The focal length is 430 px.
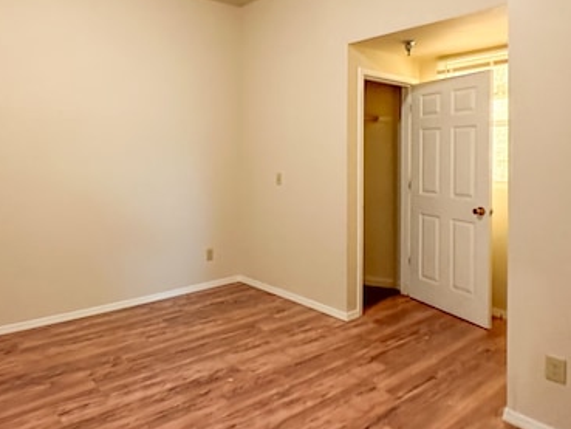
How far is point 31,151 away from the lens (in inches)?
118

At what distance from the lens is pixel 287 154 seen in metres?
4.05

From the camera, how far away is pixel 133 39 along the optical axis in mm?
3477

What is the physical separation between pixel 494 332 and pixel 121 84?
3515 mm

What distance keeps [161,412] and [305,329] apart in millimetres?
1440

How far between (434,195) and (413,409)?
6.70 ft

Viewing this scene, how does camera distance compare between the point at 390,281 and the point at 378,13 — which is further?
the point at 390,281

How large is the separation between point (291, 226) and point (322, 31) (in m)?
1.74

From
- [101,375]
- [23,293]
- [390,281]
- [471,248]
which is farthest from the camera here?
[390,281]

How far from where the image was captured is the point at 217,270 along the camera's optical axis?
4441 mm

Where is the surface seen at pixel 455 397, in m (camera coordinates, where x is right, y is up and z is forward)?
(0.89, -0.97, 2.73)

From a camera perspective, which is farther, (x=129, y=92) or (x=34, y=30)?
(x=129, y=92)

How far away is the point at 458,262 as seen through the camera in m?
3.94

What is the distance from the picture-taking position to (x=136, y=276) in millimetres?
3773

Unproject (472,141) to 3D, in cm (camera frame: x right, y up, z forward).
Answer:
(146, 61, 373)

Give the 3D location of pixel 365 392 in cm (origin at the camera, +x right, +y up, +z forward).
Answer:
(42, -97, 270)

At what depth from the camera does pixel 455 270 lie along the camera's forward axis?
397 cm

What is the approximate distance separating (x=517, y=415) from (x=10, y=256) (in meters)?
3.25

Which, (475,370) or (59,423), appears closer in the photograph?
(59,423)

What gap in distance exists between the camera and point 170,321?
351cm

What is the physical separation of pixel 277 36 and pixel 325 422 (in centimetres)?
315

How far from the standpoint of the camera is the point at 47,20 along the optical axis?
2.93m

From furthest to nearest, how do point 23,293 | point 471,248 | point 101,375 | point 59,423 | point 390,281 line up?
1. point 390,281
2. point 471,248
3. point 23,293
4. point 101,375
5. point 59,423
